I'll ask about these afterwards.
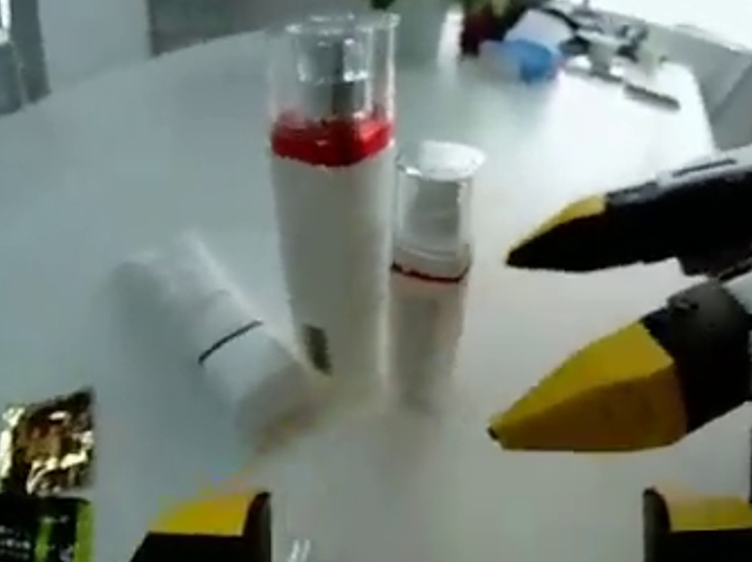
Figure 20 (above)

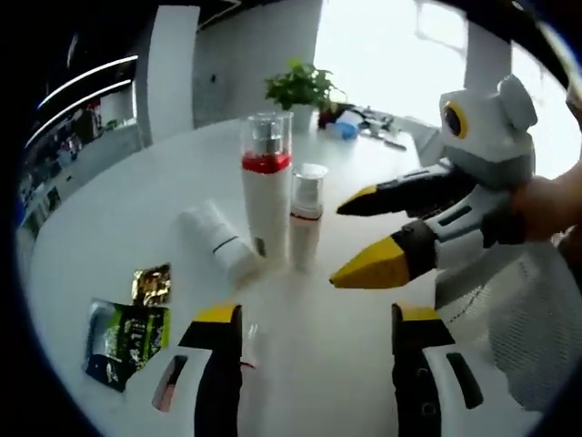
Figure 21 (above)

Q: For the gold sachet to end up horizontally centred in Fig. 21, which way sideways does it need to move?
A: Right.
